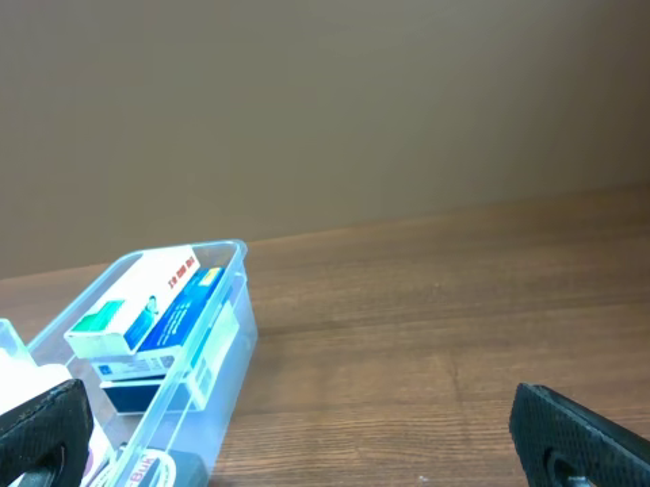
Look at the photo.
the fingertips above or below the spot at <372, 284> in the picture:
Below.
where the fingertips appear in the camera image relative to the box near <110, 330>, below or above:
Below.
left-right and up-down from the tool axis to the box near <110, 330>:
Left by 142 millimetres and down by 112 millimetres.
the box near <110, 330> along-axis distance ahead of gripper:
179 millimetres.
